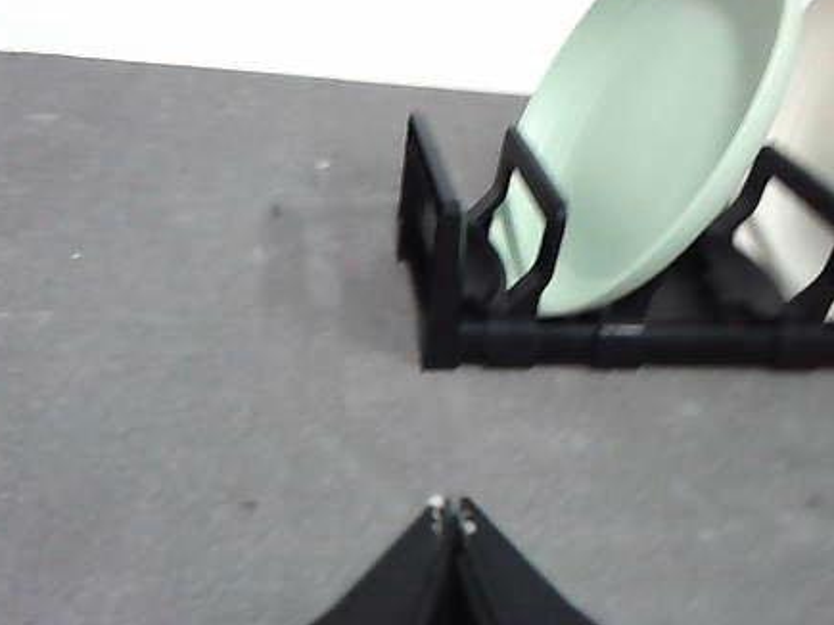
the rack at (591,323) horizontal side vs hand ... Right.
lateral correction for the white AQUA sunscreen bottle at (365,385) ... Not in view.
